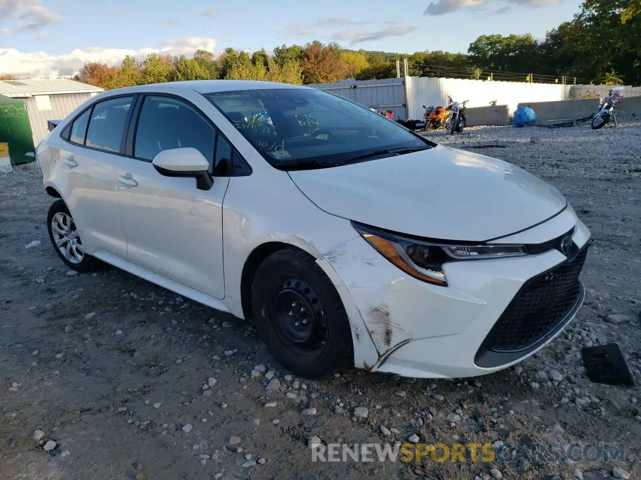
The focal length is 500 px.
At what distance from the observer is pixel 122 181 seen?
141 inches

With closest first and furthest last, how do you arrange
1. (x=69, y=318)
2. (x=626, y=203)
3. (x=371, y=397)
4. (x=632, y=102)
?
1. (x=371, y=397)
2. (x=69, y=318)
3. (x=626, y=203)
4. (x=632, y=102)

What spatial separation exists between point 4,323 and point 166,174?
194 centimetres

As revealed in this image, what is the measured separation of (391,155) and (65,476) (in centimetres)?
239

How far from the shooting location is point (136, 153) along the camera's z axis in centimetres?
359

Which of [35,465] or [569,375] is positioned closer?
[35,465]

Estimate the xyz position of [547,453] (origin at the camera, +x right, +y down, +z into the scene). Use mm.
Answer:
(1002, 944, 2201)

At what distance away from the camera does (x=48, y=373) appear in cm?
307

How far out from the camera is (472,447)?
2.28 metres

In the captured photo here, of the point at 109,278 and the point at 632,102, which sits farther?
the point at 632,102

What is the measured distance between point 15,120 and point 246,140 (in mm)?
16423

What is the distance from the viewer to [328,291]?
2424 millimetres

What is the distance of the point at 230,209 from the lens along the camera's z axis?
2.83m

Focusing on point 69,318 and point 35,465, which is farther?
point 69,318

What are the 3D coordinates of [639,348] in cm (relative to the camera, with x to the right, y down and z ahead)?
(189, 64, 295)

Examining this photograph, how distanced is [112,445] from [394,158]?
2.16 metres

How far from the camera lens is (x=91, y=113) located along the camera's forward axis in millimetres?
4309

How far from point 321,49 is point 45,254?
6148 cm

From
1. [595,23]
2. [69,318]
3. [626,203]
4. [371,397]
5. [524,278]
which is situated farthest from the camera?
[595,23]

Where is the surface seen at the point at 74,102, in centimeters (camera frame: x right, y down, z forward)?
(-1276, -715, 2594)

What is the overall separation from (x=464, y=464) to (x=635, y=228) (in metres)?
4.00

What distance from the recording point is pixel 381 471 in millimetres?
2174

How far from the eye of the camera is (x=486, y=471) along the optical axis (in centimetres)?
213
